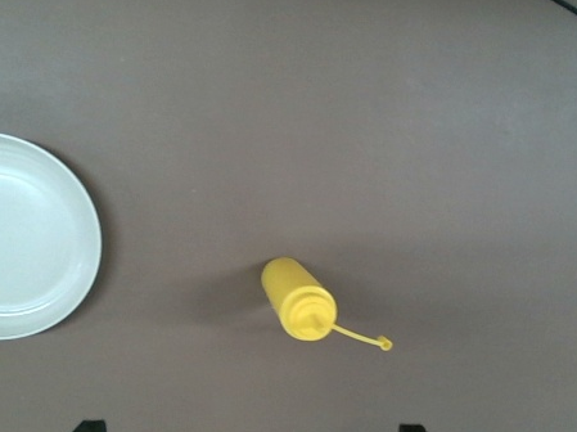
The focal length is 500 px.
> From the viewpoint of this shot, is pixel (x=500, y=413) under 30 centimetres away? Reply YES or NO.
NO
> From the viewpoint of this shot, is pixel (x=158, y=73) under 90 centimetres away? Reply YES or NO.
YES
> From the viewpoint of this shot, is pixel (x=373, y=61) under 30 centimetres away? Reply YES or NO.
NO
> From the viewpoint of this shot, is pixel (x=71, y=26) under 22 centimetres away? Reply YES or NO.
NO
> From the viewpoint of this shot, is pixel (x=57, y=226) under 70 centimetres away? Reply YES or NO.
YES
